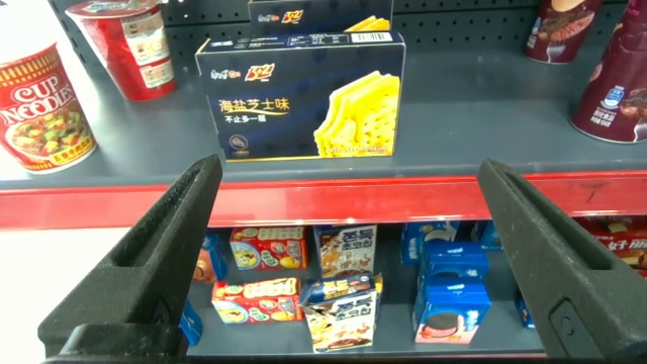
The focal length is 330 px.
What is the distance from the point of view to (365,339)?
56.0 centimetres

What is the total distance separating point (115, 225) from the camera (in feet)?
1.117

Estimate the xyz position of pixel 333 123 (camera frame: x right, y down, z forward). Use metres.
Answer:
(0.009, -0.055, 0.286)

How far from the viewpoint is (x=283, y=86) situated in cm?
26.5

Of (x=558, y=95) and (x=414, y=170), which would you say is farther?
(x=558, y=95)

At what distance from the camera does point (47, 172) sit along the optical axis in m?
0.340

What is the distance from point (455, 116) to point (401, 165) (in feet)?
0.359

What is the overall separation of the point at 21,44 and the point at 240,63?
0.203 metres

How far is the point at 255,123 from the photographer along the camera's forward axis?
0.288m

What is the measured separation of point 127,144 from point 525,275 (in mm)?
386

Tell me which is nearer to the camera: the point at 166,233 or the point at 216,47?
the point at 166,233

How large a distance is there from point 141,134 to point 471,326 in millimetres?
547

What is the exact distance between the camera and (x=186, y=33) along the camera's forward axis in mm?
498

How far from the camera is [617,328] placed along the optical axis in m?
0.064

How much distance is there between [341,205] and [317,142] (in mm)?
61

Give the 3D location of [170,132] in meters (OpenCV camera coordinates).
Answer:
(-0.169, -0.062, 0.371)

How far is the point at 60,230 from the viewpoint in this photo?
34.8 cm

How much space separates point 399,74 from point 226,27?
0.343 m

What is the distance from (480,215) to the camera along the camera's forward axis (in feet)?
1.000

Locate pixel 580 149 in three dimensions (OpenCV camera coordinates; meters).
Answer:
(0.242, -0.037, 0.309)

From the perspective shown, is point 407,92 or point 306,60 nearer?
point 306,60

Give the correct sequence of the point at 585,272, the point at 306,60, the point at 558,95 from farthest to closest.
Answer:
the point at 558,95 → the point at 306,60 → the point at 585,272

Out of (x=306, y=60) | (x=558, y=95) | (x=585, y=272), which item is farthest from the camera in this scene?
(x=558, y=95)
